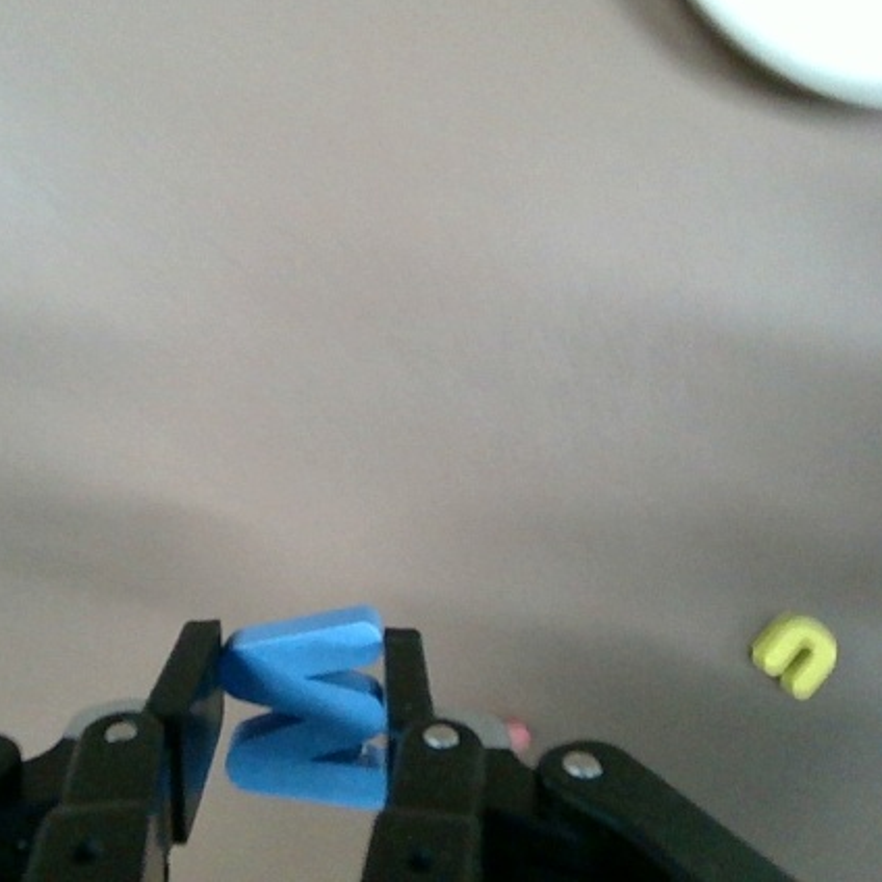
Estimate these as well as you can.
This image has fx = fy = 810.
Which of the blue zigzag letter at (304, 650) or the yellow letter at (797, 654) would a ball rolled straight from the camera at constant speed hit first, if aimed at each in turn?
the blue zigzag letter

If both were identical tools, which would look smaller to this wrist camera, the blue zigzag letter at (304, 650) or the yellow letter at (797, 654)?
the yellow letter

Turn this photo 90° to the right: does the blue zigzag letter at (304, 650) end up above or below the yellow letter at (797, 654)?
above

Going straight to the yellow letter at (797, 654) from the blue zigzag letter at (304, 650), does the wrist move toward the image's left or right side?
right

